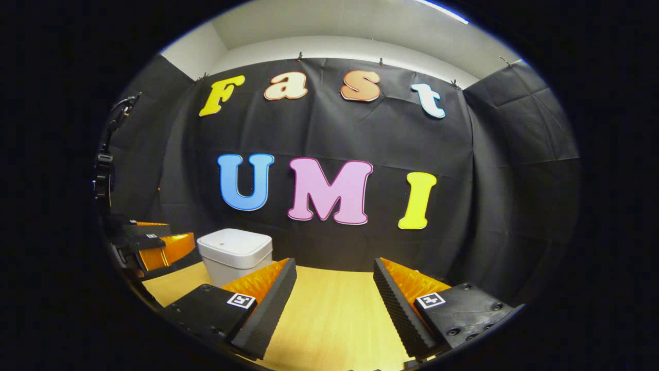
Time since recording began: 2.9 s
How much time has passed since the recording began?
2.9 seconds have passed since the recording began.
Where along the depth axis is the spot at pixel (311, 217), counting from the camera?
720 millimeters
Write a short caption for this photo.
A fisheye view of an open gripper over a wooden surface, facing colourful letters on a black curtain.
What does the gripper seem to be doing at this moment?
Waiting open, holding nothing
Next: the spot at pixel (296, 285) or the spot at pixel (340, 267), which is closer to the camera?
the spot at pixel (296, 285)
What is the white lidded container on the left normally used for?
Holding rubbish
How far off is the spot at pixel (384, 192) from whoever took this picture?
685 millimeters
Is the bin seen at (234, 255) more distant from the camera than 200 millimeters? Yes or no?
yes
